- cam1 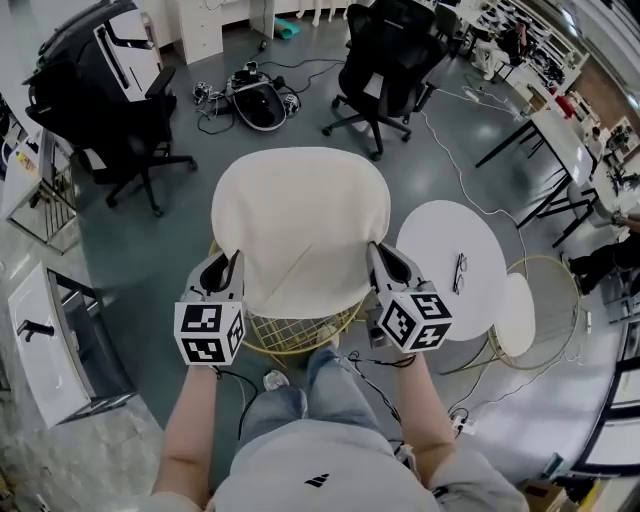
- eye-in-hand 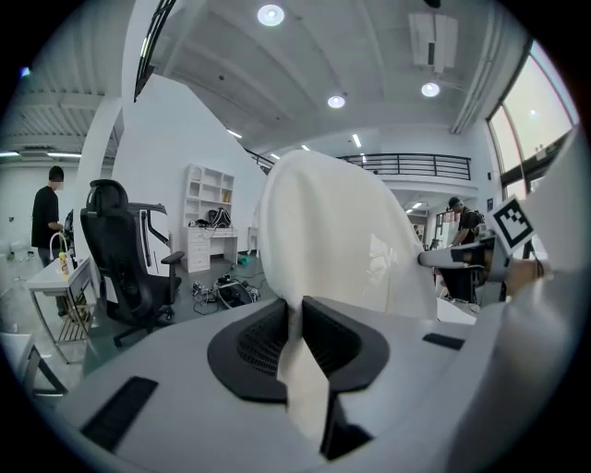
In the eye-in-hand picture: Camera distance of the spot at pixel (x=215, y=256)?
Approx. 2.86 m
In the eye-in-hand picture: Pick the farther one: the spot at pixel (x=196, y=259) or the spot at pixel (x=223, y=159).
The spot at pixel (x=223, y=159)
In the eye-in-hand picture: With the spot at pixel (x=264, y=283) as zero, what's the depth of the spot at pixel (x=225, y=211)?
Approx. 0.45 m
